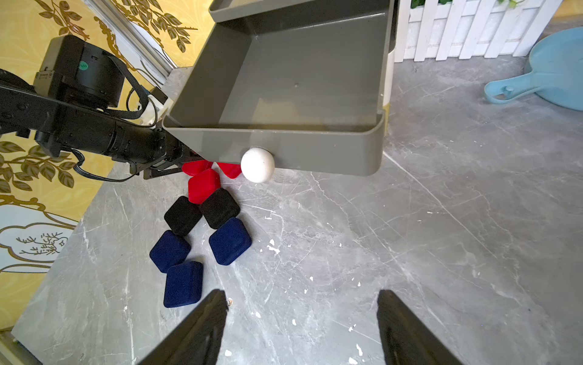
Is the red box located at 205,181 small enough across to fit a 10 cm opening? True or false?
true
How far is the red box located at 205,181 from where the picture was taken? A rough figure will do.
Along the camera's viewing axis, the red box located at 205,181 is 40 cm out.
